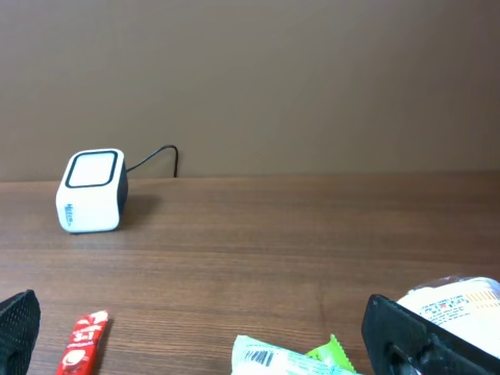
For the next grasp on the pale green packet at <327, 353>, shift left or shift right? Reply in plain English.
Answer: Looks like right.
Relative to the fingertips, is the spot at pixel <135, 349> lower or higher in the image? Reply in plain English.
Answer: In the image, the spot at pixel <135, 349> appears lower than the fingertips.
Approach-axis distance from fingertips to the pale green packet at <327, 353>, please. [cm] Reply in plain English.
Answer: Around 12.0 cm to go.
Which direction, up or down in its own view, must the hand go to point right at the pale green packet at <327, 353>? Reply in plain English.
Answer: Down from the camera's view.
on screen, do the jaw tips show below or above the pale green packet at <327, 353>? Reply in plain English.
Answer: In the frame, the jaw tips are above the pale green packet at <327, 353>.
